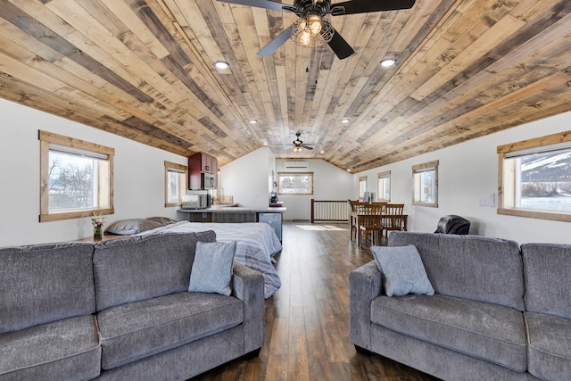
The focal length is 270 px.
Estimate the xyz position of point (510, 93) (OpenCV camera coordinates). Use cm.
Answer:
(224, -97, 269)

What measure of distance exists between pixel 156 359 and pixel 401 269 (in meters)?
1.73

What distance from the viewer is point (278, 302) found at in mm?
2904

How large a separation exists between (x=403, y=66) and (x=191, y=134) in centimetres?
334

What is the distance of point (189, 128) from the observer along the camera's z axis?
14.2 feet

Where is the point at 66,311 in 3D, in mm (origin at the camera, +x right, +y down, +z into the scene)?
(-1332, 738, 1646)

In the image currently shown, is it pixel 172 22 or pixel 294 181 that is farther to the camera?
pixel 294 181

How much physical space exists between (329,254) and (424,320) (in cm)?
339

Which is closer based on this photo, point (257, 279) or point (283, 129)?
point (257, 279)

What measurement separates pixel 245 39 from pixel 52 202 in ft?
8.45

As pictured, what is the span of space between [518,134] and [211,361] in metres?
3.95

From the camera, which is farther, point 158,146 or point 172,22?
point 158,146

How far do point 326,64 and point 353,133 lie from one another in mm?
3051

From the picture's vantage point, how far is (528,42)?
203 cm

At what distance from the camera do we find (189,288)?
2.06 metres

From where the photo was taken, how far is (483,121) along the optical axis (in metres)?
3.42

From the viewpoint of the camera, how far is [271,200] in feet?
27.8

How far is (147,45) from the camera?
2.22 meters

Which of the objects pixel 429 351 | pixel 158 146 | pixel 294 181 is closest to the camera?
pixel 429 351

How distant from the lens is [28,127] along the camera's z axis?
8.02 ft

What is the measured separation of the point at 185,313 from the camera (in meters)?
1.68

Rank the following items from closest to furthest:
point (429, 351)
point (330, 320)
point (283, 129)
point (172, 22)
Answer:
point (429, 351) < point (172, 22) < point (330, 320) < point (283, 129)

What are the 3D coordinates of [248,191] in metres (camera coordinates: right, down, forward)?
(-1.07, 0.03, 7.81)
